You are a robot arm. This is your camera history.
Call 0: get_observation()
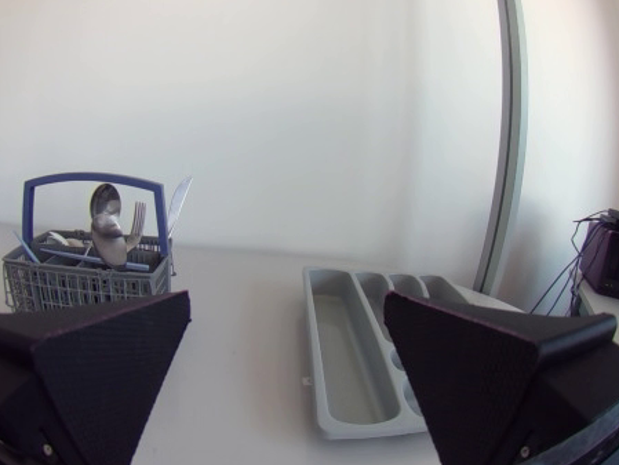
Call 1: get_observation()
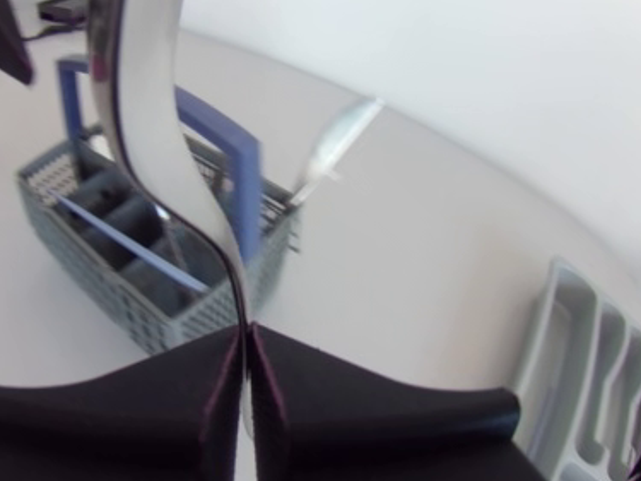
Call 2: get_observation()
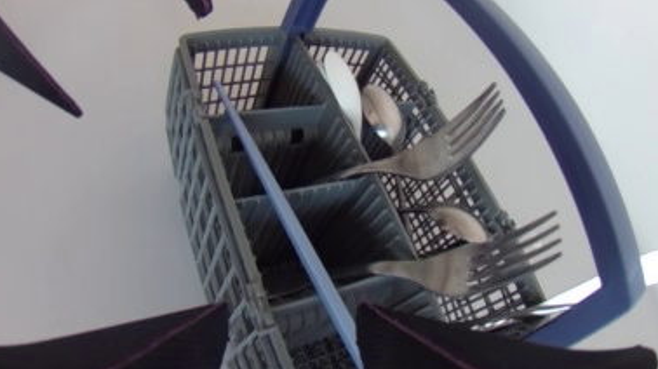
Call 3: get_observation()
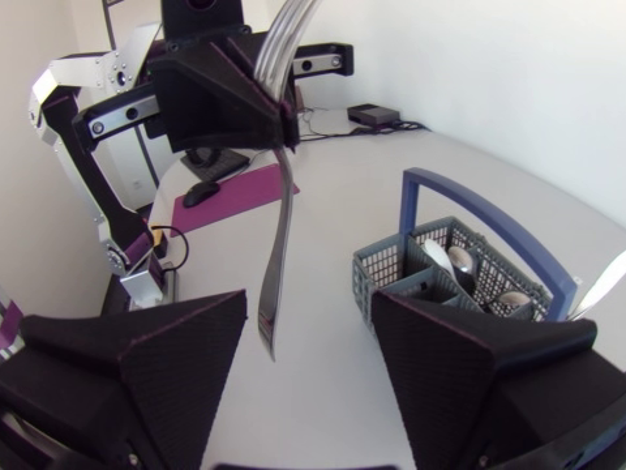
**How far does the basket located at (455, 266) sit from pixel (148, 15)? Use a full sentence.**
A straight line from pixel (148, 15) to the basket located at (455, 266) would be 3.068 m long.

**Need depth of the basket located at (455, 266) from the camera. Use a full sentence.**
The picture puts the basket located at (455, 266) at a depth of 0.306 m.

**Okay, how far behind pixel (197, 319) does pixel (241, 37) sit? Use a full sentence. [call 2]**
The depth gap between pixel (197, 319) and the farther pixel (241, 37) is 0.130 m.

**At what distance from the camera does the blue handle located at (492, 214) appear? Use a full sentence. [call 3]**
Seen from the camera, the blue handle located at (492, 214) lies at a depth of 0.191 m.

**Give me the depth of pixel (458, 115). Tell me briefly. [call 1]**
The z-distance from the camera to pixel (458, 115) is 0.667 m.

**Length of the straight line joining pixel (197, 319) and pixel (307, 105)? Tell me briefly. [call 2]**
The Euclidean distance from pixel (197, 319) to pixel (307, 105) measures 0.164 m.

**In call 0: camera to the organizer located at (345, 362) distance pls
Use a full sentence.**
The distance between the lens and the organizer located at (345, 362) is 0.387 m.

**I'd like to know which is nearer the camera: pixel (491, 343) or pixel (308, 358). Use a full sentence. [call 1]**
Weighing pixel (491, 343) against pixel (308, 358) for camera distance, the nearer is pixel (308, 358).

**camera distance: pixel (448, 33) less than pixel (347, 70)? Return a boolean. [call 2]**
False

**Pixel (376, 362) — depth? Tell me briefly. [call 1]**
The depth of pixel (376, 362) is 0.364 m.

